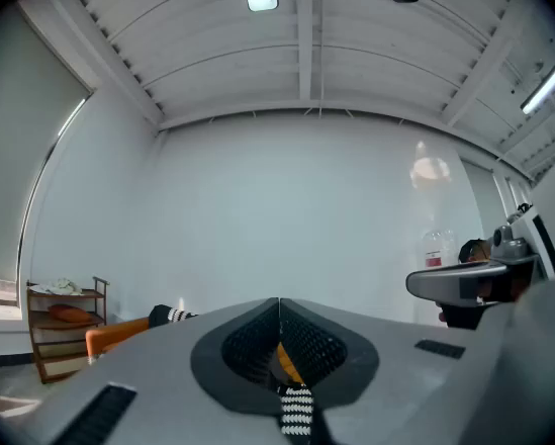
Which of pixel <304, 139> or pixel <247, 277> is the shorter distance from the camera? pixel <247, 277>
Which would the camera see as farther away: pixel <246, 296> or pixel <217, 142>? pixel <217, 142>
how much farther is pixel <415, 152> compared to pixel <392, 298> 305 mm
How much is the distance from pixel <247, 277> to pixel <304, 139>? 1327 mm
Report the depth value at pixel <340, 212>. 1136 mm
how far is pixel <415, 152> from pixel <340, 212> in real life 1244 mm
